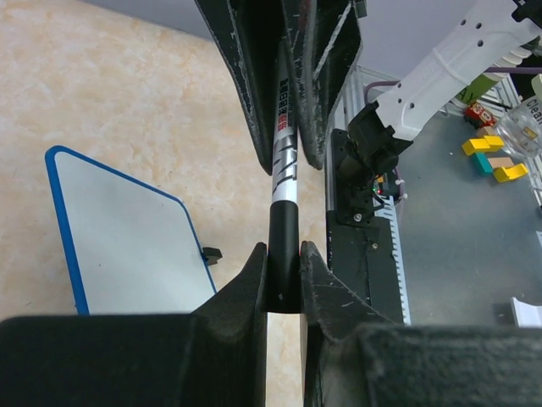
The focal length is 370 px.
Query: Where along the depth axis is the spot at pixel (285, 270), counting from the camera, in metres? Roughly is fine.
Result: About 0.13 m from the camera.
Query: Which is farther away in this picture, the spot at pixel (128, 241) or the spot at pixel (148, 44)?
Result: It would be the spot at pixel (148, 44).
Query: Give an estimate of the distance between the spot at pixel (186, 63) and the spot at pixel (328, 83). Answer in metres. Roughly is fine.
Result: Roughly 0.56 m in a straight line.
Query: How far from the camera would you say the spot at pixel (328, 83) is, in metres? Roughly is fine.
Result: Looks like 0.17 m.
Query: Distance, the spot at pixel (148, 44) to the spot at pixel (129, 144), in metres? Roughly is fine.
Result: About 0.23 m.
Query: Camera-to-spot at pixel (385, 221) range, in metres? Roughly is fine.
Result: It's roughly 0.62 m from the lens.
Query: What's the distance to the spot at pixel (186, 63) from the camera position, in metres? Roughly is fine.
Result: The depth is 0.66 m.
